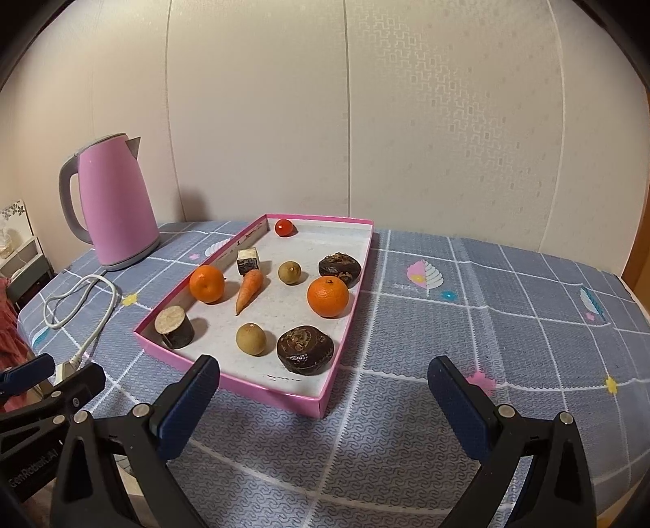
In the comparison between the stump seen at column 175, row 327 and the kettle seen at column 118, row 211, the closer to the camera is the stump.
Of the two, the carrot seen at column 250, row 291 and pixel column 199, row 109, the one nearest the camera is the carrot seen at column 250, row 291.
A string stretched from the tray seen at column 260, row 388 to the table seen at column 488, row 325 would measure 22.4 centimetres.
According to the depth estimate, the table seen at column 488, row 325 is 21.7 centimetres from the camera.
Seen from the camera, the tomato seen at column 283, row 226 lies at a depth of 38.6 centimetres.
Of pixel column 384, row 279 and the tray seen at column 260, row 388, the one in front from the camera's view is the tray seen at column 260, row 388.
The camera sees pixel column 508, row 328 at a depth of 21.0 centimetres.
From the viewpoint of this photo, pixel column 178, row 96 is 34.7 centimetres away.
